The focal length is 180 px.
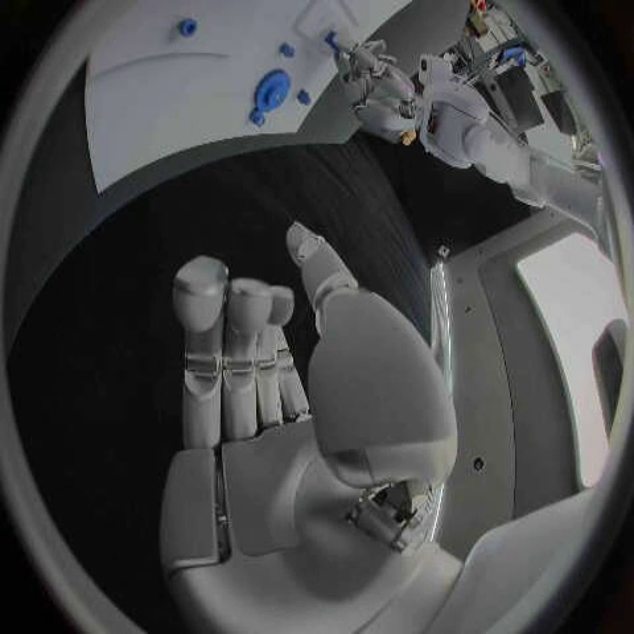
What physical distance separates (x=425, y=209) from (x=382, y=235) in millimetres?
1578

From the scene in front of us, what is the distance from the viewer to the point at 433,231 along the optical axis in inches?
94.96

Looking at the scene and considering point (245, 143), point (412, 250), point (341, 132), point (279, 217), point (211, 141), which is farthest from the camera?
point (412, 250)

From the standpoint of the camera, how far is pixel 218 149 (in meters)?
0.214

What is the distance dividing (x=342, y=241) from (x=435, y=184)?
2.225 metres

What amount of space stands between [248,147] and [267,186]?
597 mm

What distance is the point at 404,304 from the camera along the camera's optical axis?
1.515m

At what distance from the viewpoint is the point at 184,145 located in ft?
0.502

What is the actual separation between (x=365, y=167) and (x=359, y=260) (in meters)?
1.224

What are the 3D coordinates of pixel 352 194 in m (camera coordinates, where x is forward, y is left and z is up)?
(1.314, -0.330, 0.799)

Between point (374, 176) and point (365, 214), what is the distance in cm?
85.3

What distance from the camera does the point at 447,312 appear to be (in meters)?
1.921

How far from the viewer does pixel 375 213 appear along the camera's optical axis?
1.538m

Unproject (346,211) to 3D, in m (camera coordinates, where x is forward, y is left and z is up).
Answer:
(1.200, -0.254, 0.609)

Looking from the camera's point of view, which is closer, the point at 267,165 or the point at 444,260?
the point at 267,165

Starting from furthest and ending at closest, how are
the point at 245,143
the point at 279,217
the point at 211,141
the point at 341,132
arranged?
1. the point at 279,217
2. the point at 341,132
3. the point at 245,143
4. the point at 211,141

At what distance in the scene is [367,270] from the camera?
1.207m

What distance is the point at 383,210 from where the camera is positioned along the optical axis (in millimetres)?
1700

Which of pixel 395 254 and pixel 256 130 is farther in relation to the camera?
pixel 395 254

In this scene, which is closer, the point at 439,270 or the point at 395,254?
the point at 395,254

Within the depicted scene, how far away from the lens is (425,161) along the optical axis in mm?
1897

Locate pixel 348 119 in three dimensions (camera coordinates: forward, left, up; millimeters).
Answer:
(437, -117, 512)

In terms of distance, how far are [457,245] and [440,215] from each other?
51.9 centimetres
